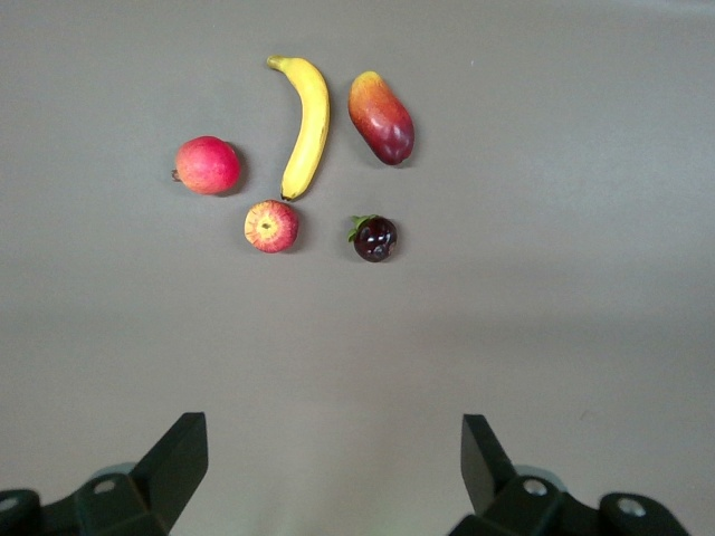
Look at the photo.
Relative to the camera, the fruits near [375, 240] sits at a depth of 56 centimetres.
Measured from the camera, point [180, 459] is 13 centimetres away.
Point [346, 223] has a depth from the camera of 61 centimetres.
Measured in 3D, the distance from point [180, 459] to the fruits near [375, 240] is 45 centimetres.
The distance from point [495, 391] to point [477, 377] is 3 centimetres.
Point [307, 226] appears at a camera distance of 62 centimetres.
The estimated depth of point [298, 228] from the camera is 62 centimetres.
